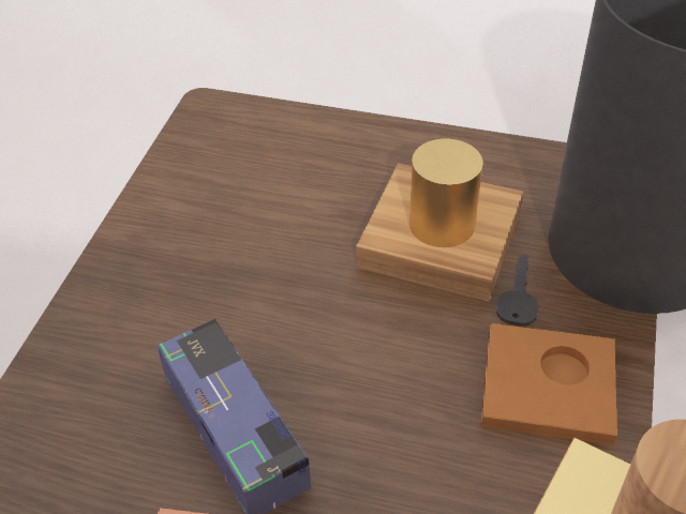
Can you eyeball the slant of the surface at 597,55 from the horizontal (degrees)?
90
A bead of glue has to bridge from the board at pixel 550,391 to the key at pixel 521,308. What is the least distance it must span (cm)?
0.8
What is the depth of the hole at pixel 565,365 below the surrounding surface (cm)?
0.7
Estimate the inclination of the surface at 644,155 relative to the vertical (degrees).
0
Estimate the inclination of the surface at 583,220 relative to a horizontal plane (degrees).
90
